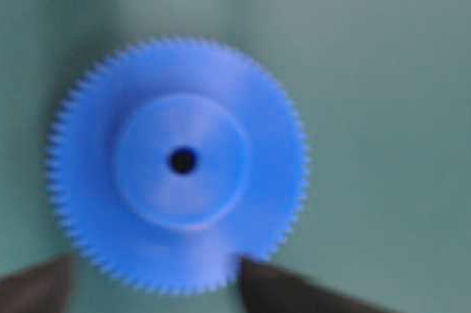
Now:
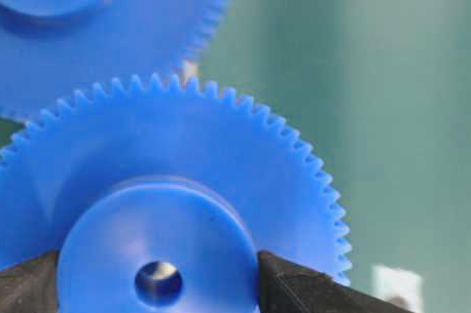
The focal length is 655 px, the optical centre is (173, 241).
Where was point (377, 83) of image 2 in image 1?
out of view
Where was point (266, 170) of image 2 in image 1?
out of view
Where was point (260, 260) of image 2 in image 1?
moved
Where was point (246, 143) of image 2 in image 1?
out of view
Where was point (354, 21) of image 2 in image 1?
out of view
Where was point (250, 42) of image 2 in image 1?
out of view
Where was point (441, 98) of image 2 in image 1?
out of view
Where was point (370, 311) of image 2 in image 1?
on the gripper
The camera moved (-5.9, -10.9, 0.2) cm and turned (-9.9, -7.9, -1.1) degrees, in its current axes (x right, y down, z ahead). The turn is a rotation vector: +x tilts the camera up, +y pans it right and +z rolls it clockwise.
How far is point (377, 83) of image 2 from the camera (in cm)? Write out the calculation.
Match in image 1: out of view, so can't triangulate
Estimated depth ≈ 25.1 cm
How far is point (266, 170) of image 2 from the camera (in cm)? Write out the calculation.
Match in image 1: out of view, so can't triangulate
Estimated depth ≈ 16.4 cm
